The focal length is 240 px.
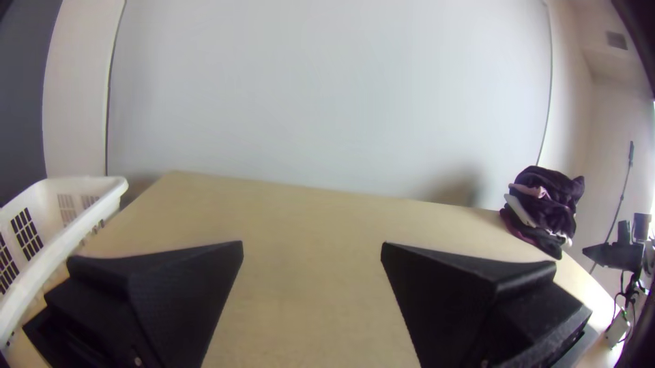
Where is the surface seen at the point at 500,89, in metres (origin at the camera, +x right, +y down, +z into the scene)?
(0.739, -0.387, 0.636)

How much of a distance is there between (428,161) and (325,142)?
0.364 m

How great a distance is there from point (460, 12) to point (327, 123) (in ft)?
2.125

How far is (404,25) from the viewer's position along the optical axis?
0.539 m

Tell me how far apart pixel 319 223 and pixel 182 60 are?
0.577 meters

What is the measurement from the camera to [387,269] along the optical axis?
0.332 ft

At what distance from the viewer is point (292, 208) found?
46.0 cm

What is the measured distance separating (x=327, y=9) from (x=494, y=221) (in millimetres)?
803

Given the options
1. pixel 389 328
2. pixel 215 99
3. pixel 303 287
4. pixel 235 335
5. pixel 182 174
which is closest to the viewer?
pixel 235 335

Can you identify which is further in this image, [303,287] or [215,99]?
[215,99]

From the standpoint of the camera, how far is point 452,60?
58.9 centimetres

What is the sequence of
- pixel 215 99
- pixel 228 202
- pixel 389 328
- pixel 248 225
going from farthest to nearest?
pixel 215 99
pixel 228 202
pixel 248 225
pixel 389 328

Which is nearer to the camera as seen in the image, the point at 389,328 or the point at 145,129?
the point at 389,328

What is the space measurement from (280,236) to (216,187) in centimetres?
21.3

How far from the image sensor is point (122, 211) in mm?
313

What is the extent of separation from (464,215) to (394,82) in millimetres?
444

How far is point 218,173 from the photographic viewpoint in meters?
0.664

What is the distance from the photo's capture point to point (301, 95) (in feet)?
1.983

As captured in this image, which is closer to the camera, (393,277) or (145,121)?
(393,277)

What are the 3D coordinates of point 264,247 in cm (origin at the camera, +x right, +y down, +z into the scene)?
(-6.7, 8.4, 32.7)

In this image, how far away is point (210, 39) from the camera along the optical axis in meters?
0.510

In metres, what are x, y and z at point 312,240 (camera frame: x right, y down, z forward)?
(0.002, 0.082, 0.364)

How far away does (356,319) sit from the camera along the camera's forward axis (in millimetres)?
227
